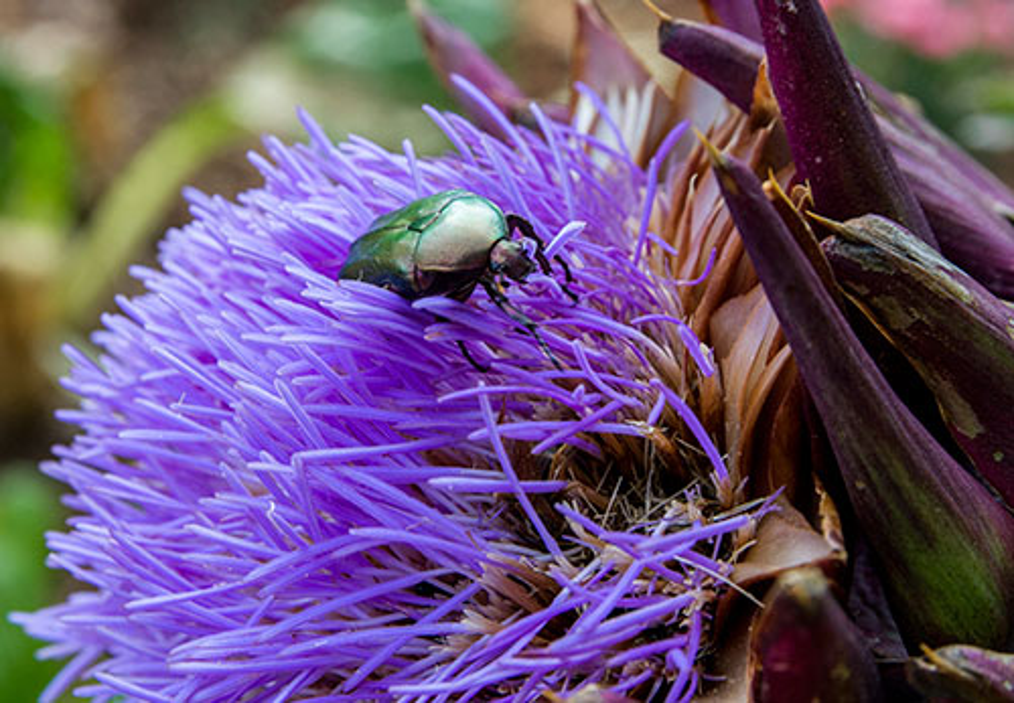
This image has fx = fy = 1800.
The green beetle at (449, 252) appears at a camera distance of 15.8 cm.
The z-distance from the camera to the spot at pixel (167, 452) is 17.9 cm.
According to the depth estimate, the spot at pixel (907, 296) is 15.1 cm from the camera.
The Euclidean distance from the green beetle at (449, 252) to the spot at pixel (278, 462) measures 2.5 cm.
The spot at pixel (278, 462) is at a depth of 16.2 cm.
